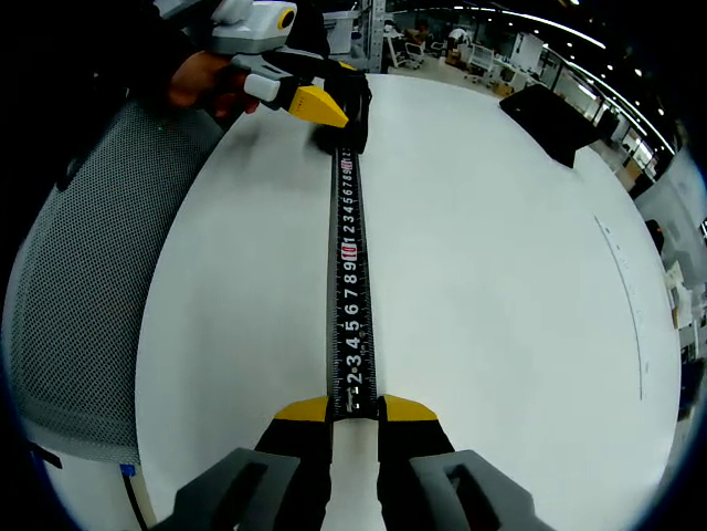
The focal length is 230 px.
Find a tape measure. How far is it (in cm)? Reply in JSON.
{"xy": [351, 360], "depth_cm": 11.4}
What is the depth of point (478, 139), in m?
0.250
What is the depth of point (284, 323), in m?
0.143
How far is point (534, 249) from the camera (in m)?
0.168
